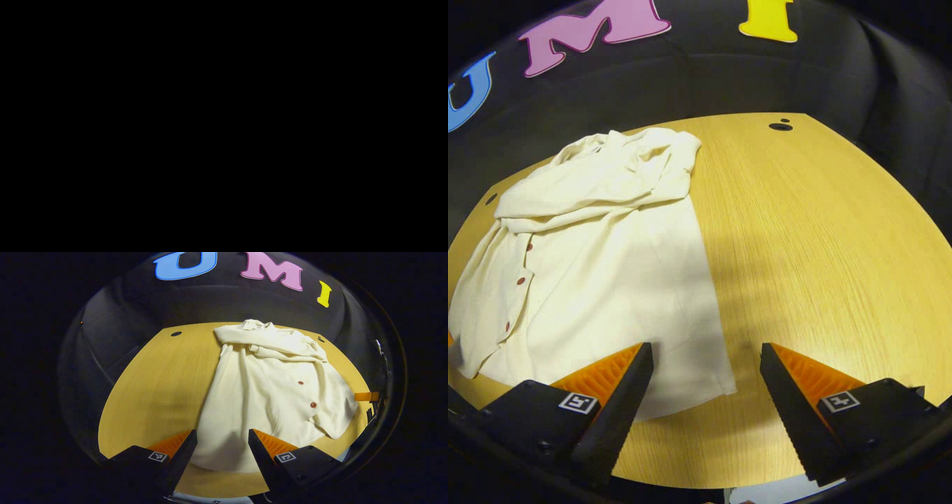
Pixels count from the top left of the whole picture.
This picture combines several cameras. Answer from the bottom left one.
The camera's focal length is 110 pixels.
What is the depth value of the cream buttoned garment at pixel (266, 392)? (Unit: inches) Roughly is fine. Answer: Roughly 8in from the viewpoint.
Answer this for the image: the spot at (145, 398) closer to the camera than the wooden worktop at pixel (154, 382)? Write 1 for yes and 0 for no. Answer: 1
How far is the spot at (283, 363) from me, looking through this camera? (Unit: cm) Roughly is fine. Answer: Depth: 27cm.
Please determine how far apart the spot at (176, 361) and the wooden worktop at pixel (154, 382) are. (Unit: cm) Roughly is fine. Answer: Roughly 9cm.
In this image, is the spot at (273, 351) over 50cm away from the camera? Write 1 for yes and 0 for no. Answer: 0
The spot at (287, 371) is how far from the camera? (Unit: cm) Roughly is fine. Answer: It's about 25cm away.
